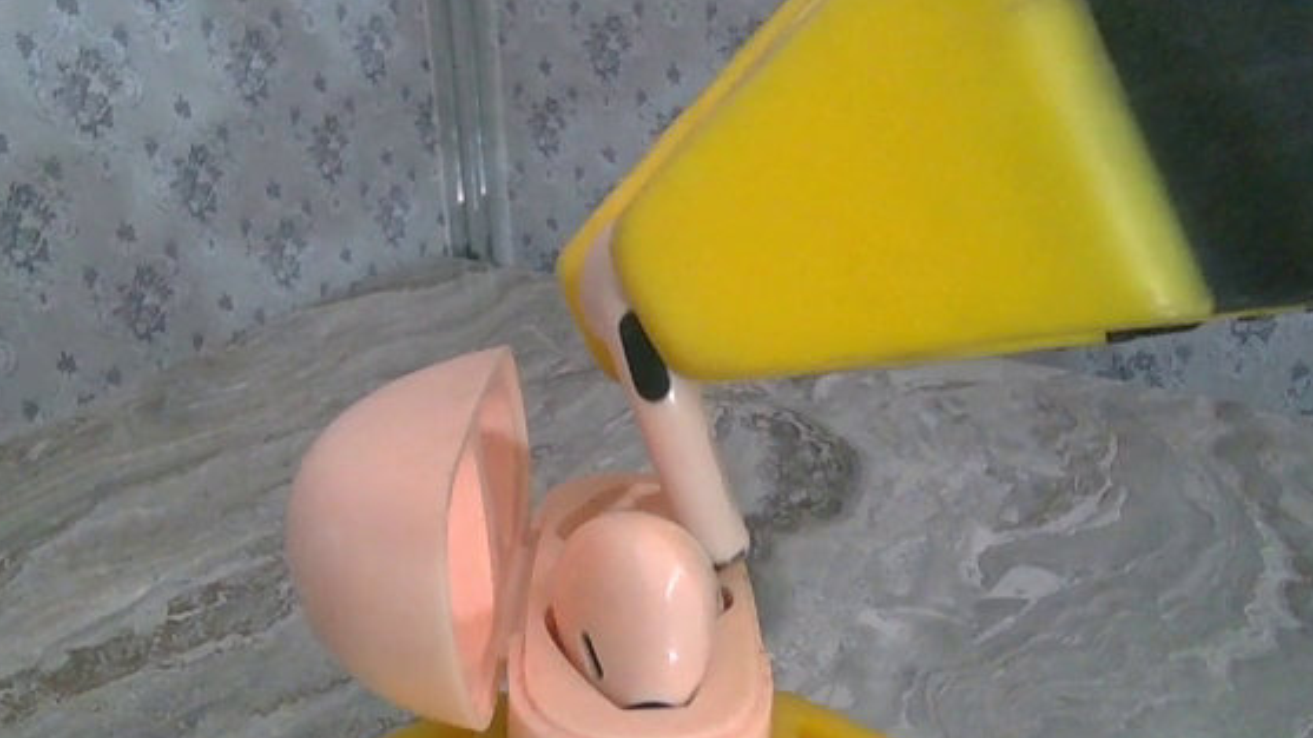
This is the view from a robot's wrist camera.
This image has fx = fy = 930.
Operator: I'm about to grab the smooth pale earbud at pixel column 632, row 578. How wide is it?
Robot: 0.5 in
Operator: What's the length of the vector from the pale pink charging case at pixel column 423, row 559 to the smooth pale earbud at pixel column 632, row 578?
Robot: 0.6 in
